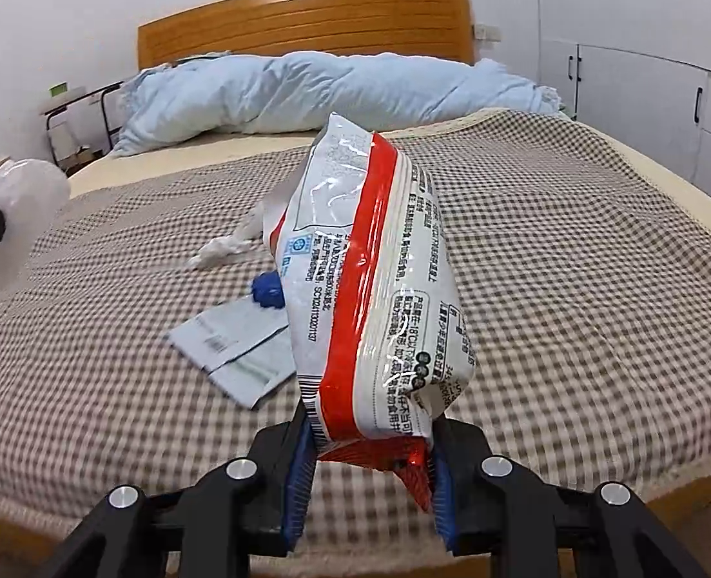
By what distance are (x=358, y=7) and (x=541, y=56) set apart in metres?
1.05

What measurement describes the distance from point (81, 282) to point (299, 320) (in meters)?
0.54

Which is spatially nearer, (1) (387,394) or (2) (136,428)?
(1) (387,394)

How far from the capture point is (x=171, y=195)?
0.74 meters

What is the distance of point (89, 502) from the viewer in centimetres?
22.0

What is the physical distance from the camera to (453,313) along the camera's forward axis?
0.319 ft

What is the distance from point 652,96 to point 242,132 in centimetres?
146.1

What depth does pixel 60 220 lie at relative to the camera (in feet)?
2.37

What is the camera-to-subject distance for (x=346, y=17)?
5.447 feet

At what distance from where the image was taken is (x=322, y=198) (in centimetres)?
12.4

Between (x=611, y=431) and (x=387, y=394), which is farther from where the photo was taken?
(x=611, y=431)

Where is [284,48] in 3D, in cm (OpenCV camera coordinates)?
(-36.9, -121.8, 172.8)

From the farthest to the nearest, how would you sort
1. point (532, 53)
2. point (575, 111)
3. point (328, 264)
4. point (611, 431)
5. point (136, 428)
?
1. point (532, 53)
2. point (575, 111)
3. point (136, 428)
4. point (611, 431)
5. point (328, 264)

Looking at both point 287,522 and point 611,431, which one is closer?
point 287,522

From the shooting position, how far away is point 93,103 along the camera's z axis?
5.209ft

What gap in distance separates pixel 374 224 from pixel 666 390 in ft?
0.95

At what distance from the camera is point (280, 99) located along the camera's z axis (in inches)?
37.98

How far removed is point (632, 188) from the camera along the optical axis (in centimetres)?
54.0

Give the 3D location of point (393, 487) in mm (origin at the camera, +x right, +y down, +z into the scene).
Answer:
(22, 119, 218)

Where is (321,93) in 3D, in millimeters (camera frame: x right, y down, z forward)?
(-89, -493, 915)

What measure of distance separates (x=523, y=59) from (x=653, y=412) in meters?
2.24

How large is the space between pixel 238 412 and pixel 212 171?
2.323 feet

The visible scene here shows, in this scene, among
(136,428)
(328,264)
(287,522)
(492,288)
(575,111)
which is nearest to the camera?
(287,522)
